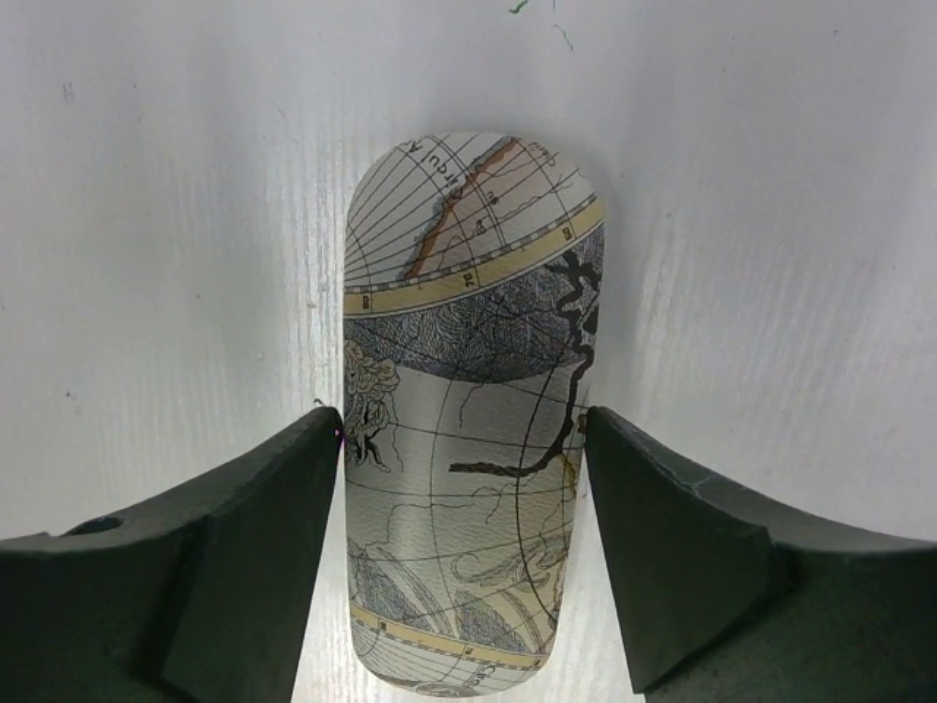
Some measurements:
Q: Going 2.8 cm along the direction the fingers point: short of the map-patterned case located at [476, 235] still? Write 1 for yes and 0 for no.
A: 0
